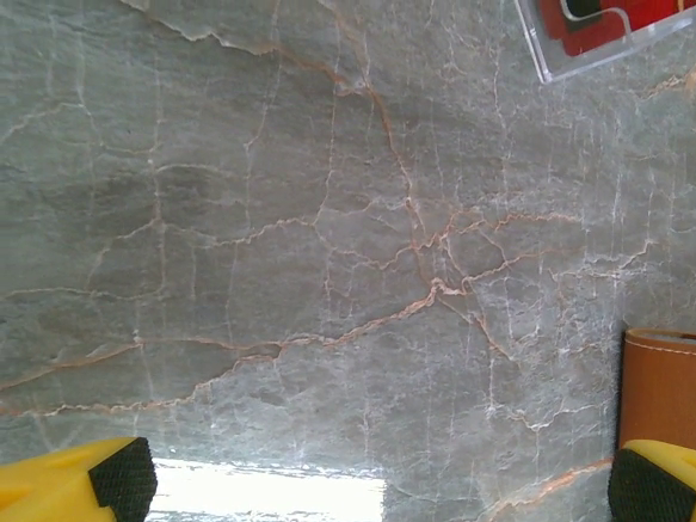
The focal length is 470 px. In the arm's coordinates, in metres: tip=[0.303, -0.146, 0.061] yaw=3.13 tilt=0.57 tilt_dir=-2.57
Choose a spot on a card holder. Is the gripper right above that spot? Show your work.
Card holder: at (693, 394)
Spot straight below the gripper: (301, 382)
Offset right in the image ≈ 0.144 m
Offset up in the image ≈ -0.020 m
Image right, in the arm's axes = (cos(yaw), sin(yaw)) = (cos(3.13), sin(3.13)) = (-1.000, 0.012)
Image up, in the arm's axes = (-sin(yaw), cos(yaw)) = (-0.012, -1.000)
Move = offset right × image right + offset up × image up = 0.144 × (-1.000, 0.012) + (-0.020) × (-0.012, -1.000) = (-0.144, 0.022) m
Target = tip + move = (0.303, -0.146) + (-0.144, 0.022) = (0.159, -0.124) m
Distance to move = √((-0.144)² + 0.022²) = 0.146 m
Lined up (within 0.02 m)? 0.146 ≥ 0.02, so no
